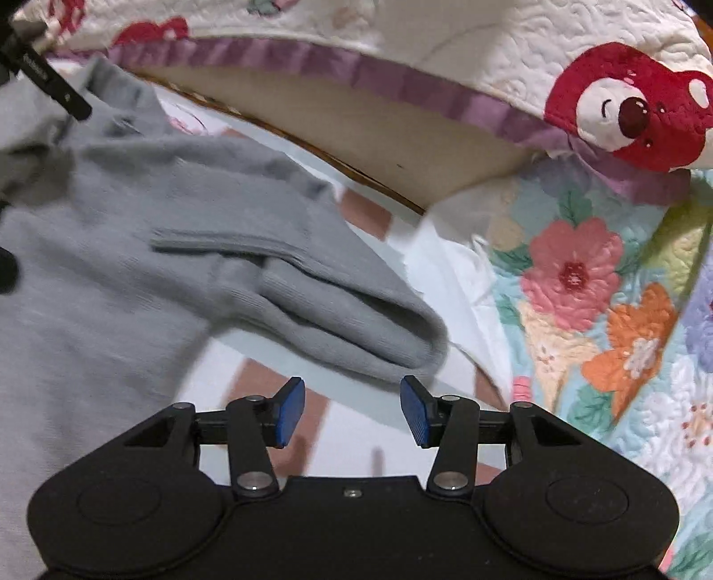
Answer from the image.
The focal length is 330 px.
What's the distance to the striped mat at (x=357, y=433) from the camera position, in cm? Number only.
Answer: 23.2
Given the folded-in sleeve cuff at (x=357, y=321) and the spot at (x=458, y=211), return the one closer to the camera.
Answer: folded-in sleeve cuff at (x=357, y=321)
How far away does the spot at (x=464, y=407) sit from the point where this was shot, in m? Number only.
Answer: 0.092
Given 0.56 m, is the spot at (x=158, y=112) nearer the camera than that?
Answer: Yep
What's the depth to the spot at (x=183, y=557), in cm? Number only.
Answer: 3.5
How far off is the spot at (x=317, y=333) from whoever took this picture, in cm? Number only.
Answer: 24.5
